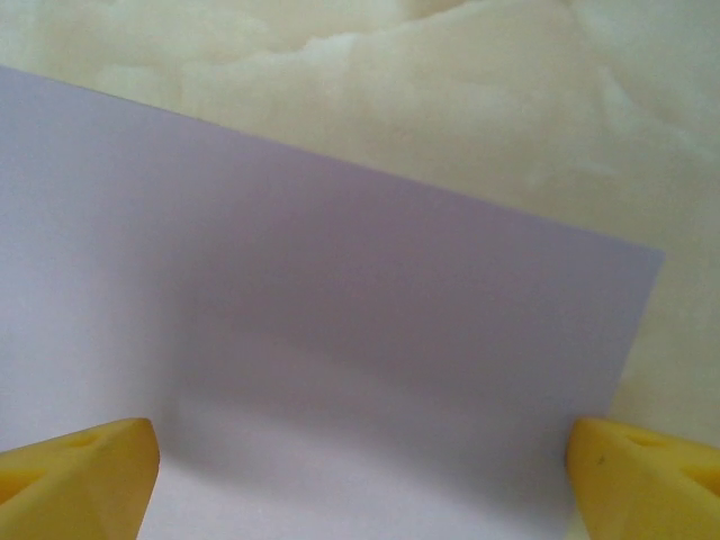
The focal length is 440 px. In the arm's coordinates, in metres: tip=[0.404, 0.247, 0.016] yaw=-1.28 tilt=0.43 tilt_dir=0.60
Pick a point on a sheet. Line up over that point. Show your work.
Sheet: pixel (338, 326)
Where the gripper would land: (366, 431)
Offset right in the picture ~ -0.006 m
Offset up in the picture ~ 0.024 m
Picture right, in the arm's axes = (cos(yaw), sin(yaw)) = (cos(-1.28), sin(-1.28)) = (0.287, -0.958)
Picture up, in the arm's axes = (-sin(yaw), cos(yaw)) = (0.958, 0.287)
Move = offset right * picture right + offset up * picture up = -0.006 * (0.287, -0.958) + 0.024 * (0.958, 0.287) = (0.021, 0.013) m
Goal = tip + move = (0.404, 0.247) + (0.021, 0.013) = (0.425, 0.260) m
Length of the move = sqrt(0.021**2 + 0.013**2) = 0.025 m
Lined up to begin with (within 0.02 m)? 0.025 >= 0.02, so no
